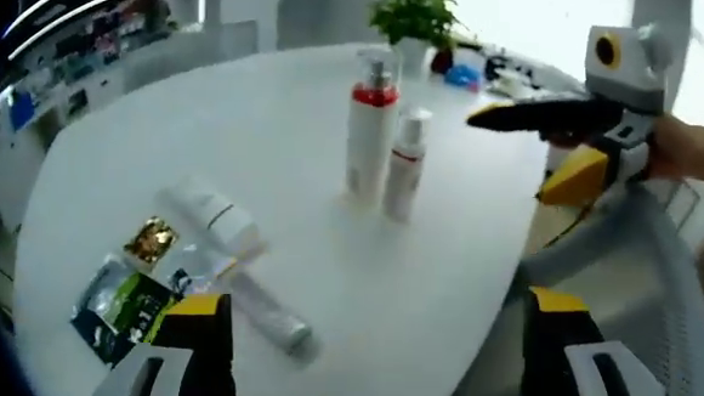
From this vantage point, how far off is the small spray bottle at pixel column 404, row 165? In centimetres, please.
Around 24.0 centimetres.
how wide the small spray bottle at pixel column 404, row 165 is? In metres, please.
Close to 0.030 metres.
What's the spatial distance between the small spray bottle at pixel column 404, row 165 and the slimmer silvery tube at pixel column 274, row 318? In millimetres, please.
They're about 172 millimetres apart.
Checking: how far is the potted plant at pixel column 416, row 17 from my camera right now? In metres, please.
0.776 metres, roughly.
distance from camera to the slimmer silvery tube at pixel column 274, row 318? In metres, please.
The depth is 0.155 metres.
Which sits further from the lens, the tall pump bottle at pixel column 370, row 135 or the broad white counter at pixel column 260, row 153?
The broad white counter is farther.
